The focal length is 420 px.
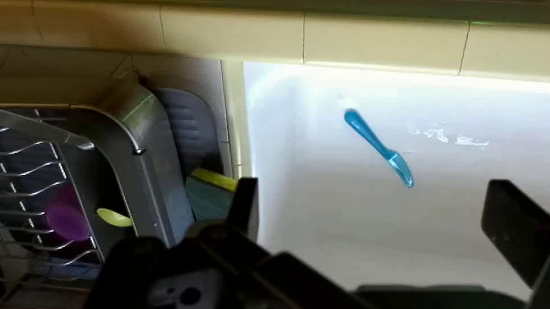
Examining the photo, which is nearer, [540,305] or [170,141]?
[540,305]

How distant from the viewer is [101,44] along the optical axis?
0.489m

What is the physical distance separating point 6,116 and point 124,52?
0.479ft

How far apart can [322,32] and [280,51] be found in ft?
0.161

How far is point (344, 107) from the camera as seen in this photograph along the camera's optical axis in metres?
0.648

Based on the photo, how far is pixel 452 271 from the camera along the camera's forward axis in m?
0.762

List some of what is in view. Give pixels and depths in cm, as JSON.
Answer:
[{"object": "sponge", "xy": [209, 196], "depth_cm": 47.8}, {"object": "blue plastic knife", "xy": [372, 137], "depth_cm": 66.1}]

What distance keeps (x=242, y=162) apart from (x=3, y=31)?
325mm

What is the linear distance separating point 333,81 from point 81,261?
0.459 metres

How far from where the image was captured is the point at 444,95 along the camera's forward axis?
60.0 centimetres

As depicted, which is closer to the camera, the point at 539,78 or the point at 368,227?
the point at 539,78

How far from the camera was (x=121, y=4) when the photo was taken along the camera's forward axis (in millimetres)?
457

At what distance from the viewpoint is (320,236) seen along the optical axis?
799mm

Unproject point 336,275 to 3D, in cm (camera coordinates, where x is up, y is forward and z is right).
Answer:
(-24.3, 84.1, 12.3)

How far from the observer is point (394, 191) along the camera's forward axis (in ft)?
2.327

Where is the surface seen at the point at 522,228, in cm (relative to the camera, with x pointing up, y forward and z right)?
(-2.3, 13.1, 7.8)

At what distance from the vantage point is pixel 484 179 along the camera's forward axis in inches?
26.01
